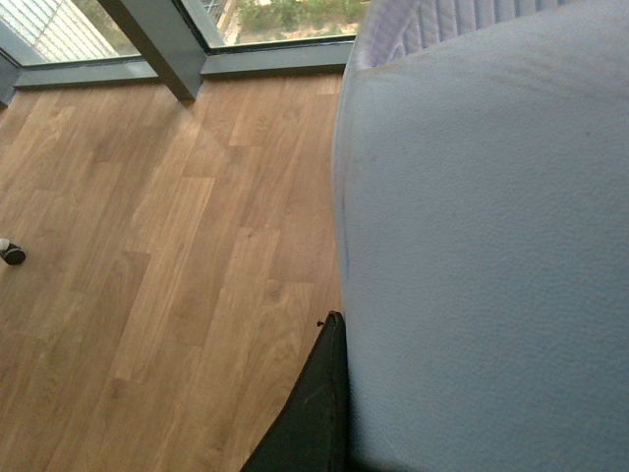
In this picture, how far from the camera is pixel x=107, y=150? (Unit: cm)
It's roughly 111.0 cm from the lens.
Work out how far pixel x=85, y=254 is from pixel x=107, y=150. (Unit: cm)
About 32.6 cm, straight-line.
Can you estimate how far pixel x=89, y=128 is from pixel x=84, y=206? (Unit: cm)
I get 29.7 cm.
Say how much deeper pixel x=89, y=128 sits than pixel x=85, y=254. (Unit: cm)
Around 22.2 cm deeper.
What is the depth value of pixel x=189, y=113? (Unit: cm)
That's 109.1 cm.
How far would I have to move to get from pixel x=427, y=157 to pixel x=189, y=113 in a straight line? (Unit: cm)
Around 113.6 cm, point to point.
distance camera pixel x=188, y=213
(Unit: cm)
Around 91.9 cm.
